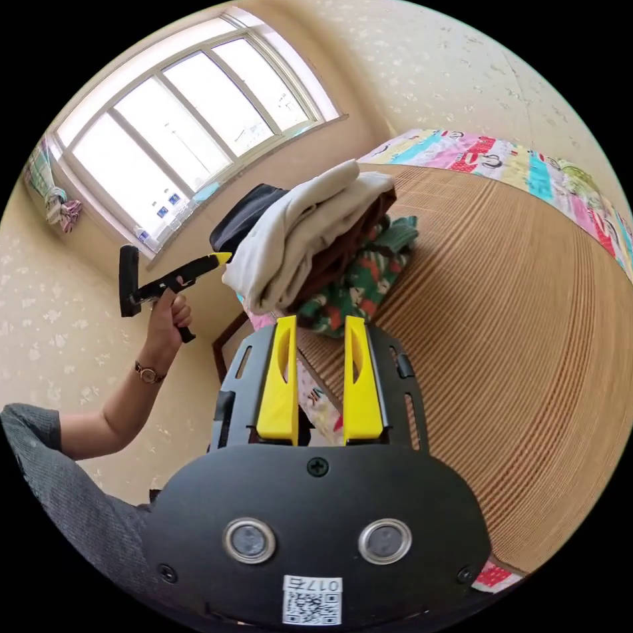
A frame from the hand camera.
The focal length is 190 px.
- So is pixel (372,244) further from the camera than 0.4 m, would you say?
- No.
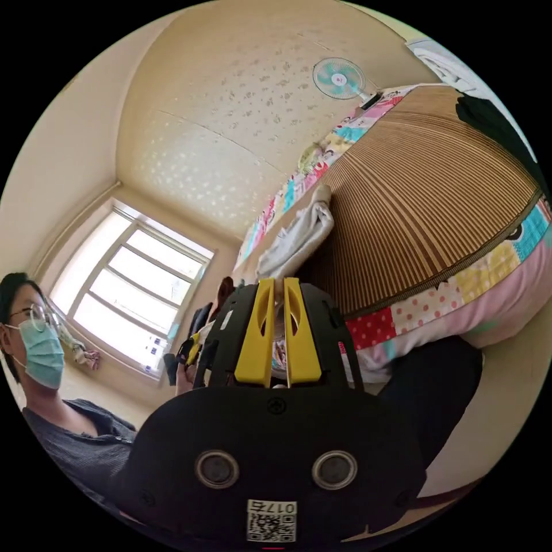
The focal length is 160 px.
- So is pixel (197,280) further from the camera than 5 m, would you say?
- No.
